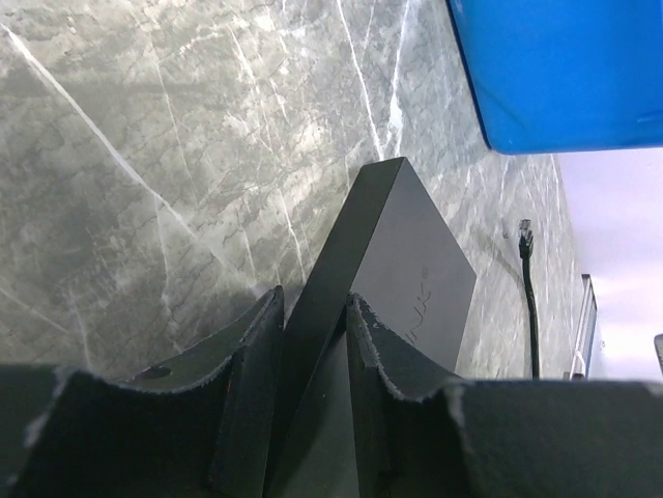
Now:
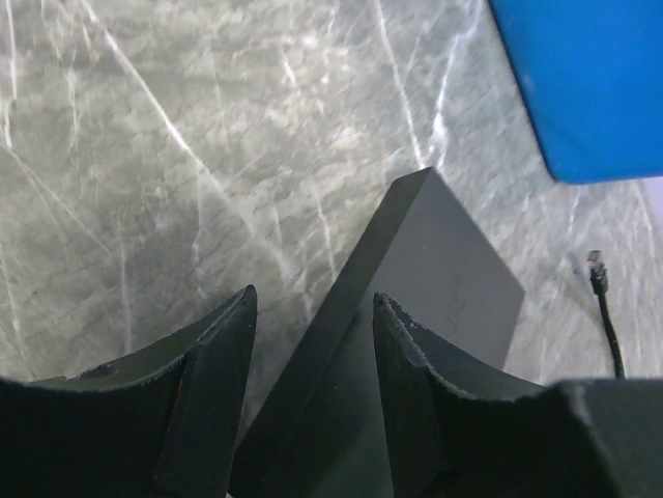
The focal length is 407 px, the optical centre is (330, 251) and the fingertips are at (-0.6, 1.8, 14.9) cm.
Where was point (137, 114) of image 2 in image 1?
[72, 146]
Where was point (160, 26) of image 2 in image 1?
[83, 18]
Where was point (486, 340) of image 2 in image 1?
[447, 327]
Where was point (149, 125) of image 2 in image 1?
[90, 158]
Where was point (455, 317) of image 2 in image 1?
[422, 309]
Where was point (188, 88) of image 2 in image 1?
[131, 102]
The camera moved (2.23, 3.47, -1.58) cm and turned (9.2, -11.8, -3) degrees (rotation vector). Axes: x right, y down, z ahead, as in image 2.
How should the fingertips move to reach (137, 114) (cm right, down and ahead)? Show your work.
Same point in image 1: (72, 146)
Lens distortion: small
With the camera's turn undone = (72, 146) rotated by (-9.2, 11.8, 3) degrees = (186, 211)
Shift in y = 211 - 114 = 97 px
Pixels from centre = 211 - 251 = -40 px
Depth = (focal length * move down - pixels from centre * move ahead) / shift = (407 * 3.47 - (-40) * (-1.58)) / 97 = (1412.29 - 63.2) / 97 = 1349.09 / 97 = 13.9 cm
Right of the camera = (x - centre x) * depth / focal length = (137 - 330) * 13.9 / 407 = -6.6 cm
Down from the camera = (y - centre y) * depth / focal length = (114 - 251) * 13.9 / 407 = -4.7 cm
From the fingertips = (right, down, depth) - fingertips = (-6.6, -4.7, 13.9) - (-0.6, 1.8, 14.9) = (-6.0, -6.5, -1.0) cm
If I closed now, would that point be between the fingertips? no
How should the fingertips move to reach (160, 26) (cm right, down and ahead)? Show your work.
Same point in image 1: (83, 18)
Lens distortion: small
With the camera's turn undone = (83, 18) rotated by (-9.2, 11.8, 3) degrees = (208, 106)
Shift in y = 106 - 26 = 80 px
Pixels from centre = 106 - 251 = -145 px
Depth = (focal length * move down - pixels from centre * move ahead) / shift = (407 * 3.47 - (-145) * (-1.58)) / 80 = (1412.29 - 229.1) / 80 = 1183.19 / 80 = 14.8 cm
Right of the camera ~ -6.3 cm
Down from the camera ~ -8.3 cm
From the fingertips = (right, down, depth) - fingertips = (-6.3, -8.3, 14.8) - (-0.6, 1.8, 14.9) = (-5.7, -10.1, -0.1) cm
If I closed now, would that point be between the fingertips? no
